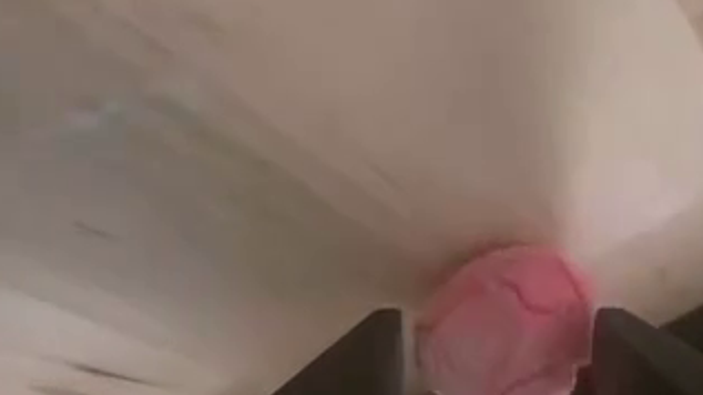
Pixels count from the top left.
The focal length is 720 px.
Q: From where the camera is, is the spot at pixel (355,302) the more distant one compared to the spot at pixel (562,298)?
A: Yes
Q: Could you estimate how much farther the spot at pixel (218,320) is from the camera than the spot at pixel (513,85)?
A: Around 34 mm deeper.
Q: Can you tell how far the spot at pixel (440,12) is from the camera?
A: Its depth is about 89 mm.
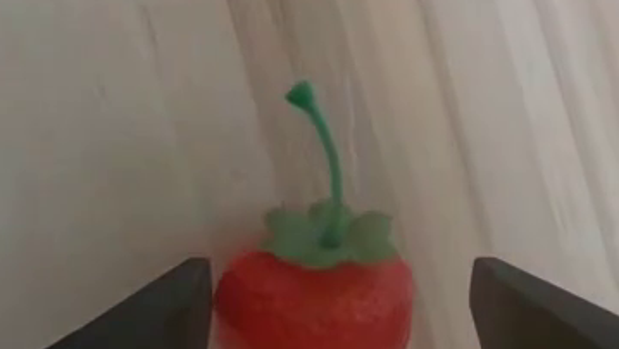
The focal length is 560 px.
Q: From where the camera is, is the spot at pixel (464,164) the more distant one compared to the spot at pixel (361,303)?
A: Yes
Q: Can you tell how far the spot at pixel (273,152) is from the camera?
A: Its depth is about 132 mm.
